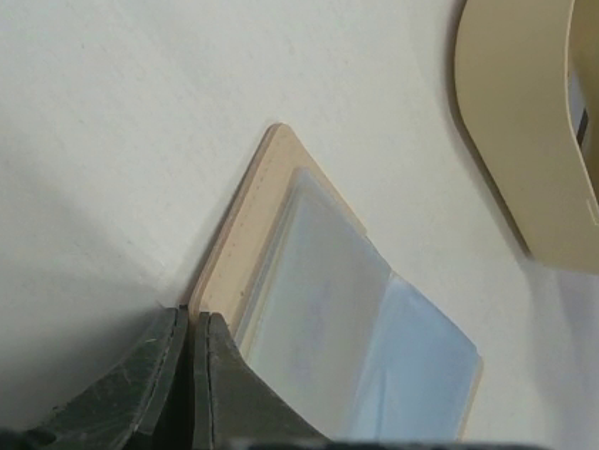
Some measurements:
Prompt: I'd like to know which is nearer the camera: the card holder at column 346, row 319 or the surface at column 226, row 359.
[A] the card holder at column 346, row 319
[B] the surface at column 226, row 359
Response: [B]

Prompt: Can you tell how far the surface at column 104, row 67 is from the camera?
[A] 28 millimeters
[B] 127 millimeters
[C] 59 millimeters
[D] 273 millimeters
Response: [B]

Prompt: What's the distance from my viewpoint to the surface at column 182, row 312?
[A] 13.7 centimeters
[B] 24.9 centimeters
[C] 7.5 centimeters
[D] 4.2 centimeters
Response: [A]

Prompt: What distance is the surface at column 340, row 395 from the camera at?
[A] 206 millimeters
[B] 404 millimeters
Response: [A]

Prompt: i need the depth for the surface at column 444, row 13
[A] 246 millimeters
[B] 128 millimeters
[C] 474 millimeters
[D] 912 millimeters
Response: [A]

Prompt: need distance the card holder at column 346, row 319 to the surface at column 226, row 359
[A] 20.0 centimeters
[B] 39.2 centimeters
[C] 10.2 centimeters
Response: [C]

